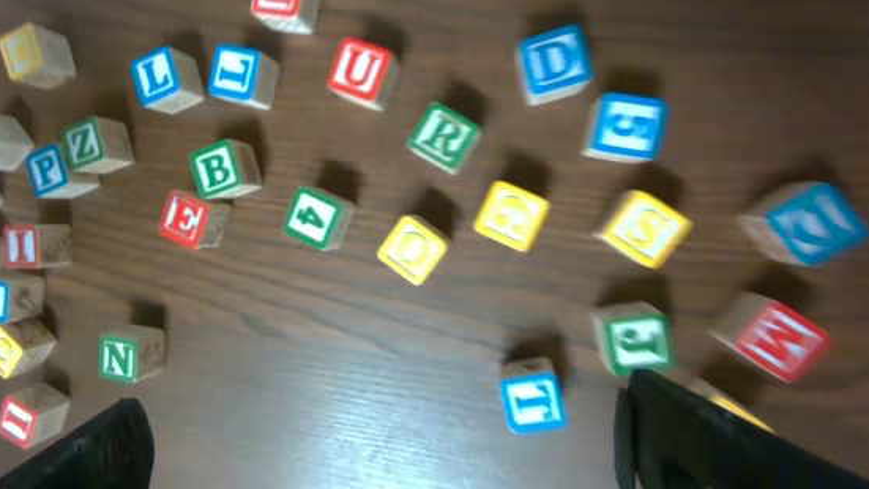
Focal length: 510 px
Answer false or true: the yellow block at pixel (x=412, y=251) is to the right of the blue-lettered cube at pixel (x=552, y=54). False.
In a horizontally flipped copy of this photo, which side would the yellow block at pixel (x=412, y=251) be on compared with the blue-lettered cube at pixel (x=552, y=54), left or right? Right.
